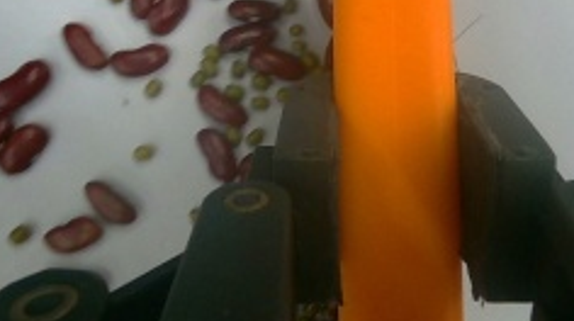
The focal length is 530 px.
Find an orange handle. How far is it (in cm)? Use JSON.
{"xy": [392, 23], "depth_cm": 8.2}
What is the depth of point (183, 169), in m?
0.15
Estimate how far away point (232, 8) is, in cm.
15.3
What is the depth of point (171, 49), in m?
0.15
